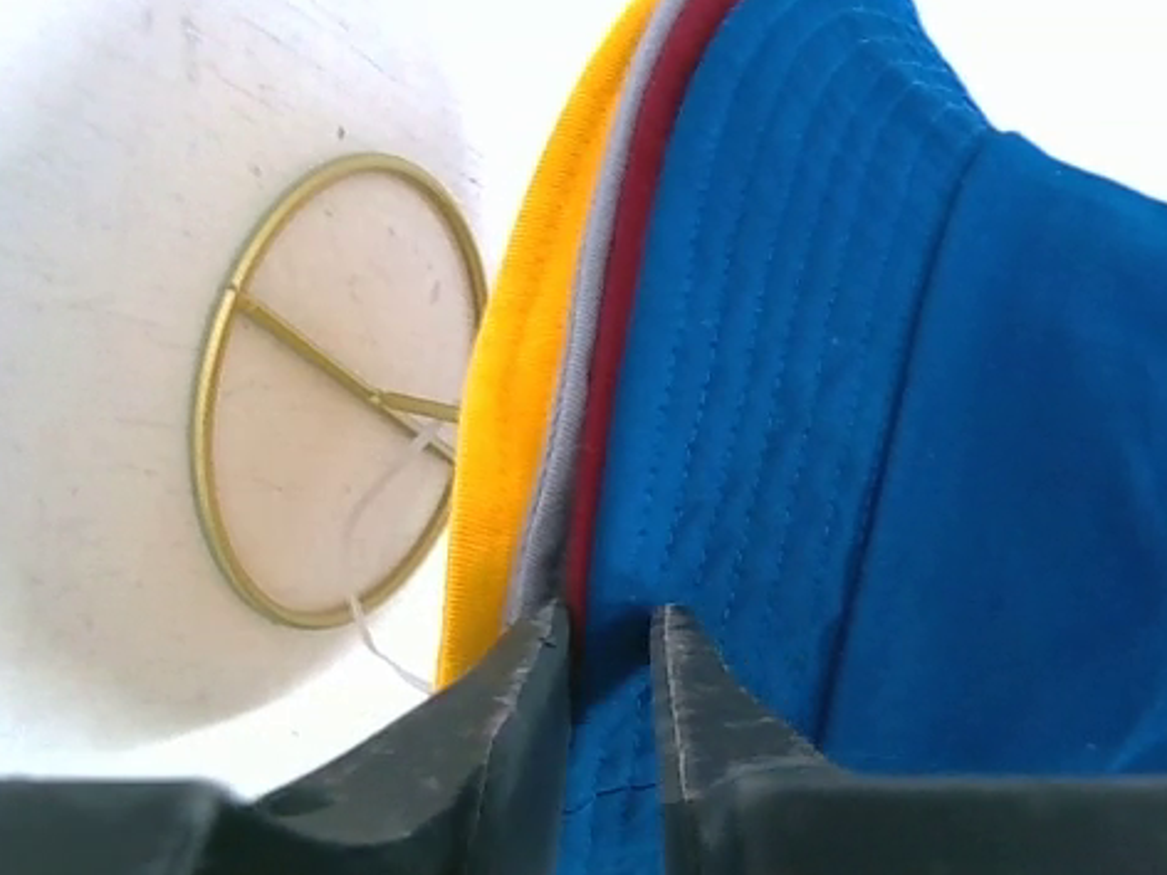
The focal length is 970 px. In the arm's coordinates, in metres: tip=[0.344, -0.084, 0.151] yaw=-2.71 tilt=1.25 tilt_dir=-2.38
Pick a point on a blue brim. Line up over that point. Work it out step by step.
Blue brim: pixel (606, 634)
Spot straight below the gripper: (611, 625)
Error right in the picture ≈ -0.006 m
Error up in the picture ≈ 0.004 m
Picture right, in the arm's axes = (cos(yaw), sin(yaw)) = (cos(-2.71), sin(-2.71)) = (-0.908, -0.418)
Picture up, in the arm's axes = (-sin(yaw), cos(yaw)) = (0.418, -0.908)
Move = error right × picture right + error up × picture up = -0.006 × (-0.908, -0.418) + 0.004 × (0.418, -0.908) = (0.007, -0.001) m
Goal = tip + move = (0.344, -0.084) + (0.007, -0.001) = (0.351, -0.085) m
Distance to move = √(0.007² + (-0.001)²) = 0.007 m
Lined up before the move (within 0.02 m)? 0.007 < 0.02, so yes
